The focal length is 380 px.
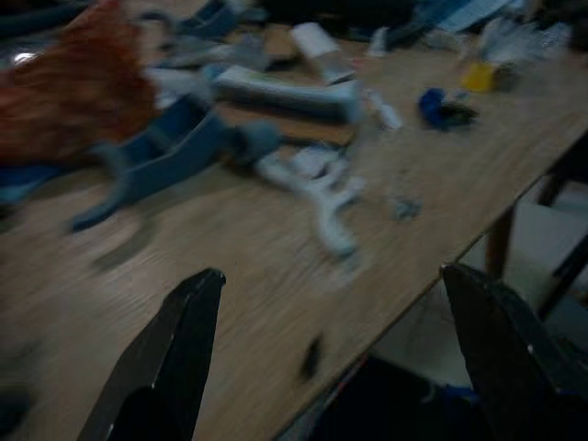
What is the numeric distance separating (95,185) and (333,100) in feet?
0.669

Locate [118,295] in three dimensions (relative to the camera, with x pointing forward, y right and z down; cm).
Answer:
(22.8, -10.9, 4.5)

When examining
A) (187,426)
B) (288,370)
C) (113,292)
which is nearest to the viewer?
(187,426)

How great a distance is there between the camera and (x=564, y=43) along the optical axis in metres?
0.429

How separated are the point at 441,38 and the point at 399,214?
316mm

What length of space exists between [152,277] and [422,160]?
0.218m

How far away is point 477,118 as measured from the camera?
34.1 cm

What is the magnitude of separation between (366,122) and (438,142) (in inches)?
2.63

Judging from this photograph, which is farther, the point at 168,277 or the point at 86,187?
the point at 86,187

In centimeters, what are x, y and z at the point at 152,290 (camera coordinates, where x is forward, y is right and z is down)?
(22.9, -8.9, 4.2)

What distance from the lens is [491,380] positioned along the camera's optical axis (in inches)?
3.25

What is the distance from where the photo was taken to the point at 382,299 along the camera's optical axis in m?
0.216

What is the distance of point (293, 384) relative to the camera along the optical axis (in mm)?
187

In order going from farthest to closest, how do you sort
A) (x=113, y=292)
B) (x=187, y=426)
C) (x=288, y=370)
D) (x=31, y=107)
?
(x=31, y=107) → (x=113, y=292) → (x=288, y=370) → (x=187, y=426)

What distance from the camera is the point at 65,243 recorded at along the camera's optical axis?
0.854 ft

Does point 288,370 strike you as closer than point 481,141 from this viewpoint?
Yes

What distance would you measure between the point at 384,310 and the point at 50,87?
28.5 cm

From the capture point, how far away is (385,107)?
360mm

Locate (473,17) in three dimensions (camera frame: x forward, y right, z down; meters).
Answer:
(0.483, 0.227, -0.263)

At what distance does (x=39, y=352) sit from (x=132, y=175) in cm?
12.3

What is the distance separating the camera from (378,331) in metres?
0.203

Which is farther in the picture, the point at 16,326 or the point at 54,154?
the point at 54,154

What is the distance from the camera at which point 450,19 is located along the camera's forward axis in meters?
0.483
